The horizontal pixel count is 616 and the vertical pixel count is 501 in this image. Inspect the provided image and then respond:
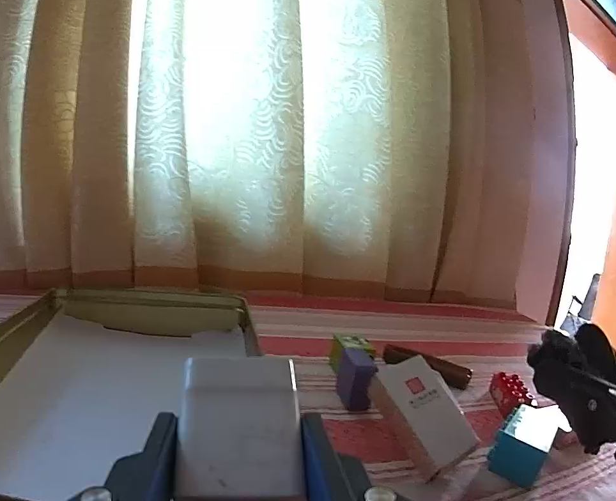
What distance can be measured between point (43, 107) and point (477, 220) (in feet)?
2.391

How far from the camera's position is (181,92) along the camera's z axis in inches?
18.85

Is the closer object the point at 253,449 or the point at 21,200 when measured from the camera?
the point at 253,449

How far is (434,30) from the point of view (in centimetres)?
59.7

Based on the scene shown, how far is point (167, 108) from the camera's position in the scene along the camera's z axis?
469mm

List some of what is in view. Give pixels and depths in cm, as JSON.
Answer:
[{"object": "purple block", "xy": [355, 377], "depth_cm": 28.1}, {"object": "blue block", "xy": [521, 450], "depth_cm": 20.6}, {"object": "white box", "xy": [425, 415], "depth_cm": 21.8}, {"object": "white charger", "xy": [240, 431], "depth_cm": 9.8}, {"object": "red brick", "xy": [512, 390], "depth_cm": 31.5}]

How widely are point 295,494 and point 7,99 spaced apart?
569 millimetres

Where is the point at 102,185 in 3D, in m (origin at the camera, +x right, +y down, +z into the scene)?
(-0.269, -0.097, 0.469)

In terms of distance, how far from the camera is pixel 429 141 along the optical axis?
0.638 m

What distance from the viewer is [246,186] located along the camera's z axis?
1.807 ft

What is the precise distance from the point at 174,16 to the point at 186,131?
17.5cm

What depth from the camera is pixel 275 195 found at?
55.4cm

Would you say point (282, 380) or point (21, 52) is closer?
point (282, 380)

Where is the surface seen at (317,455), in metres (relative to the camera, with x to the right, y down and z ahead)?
(0.004, 0.051, 0.089)

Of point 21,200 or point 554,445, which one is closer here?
point 554,445

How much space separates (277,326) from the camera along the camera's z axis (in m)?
0.464

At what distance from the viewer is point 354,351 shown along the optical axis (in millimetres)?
312

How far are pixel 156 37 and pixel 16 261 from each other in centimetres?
37.2
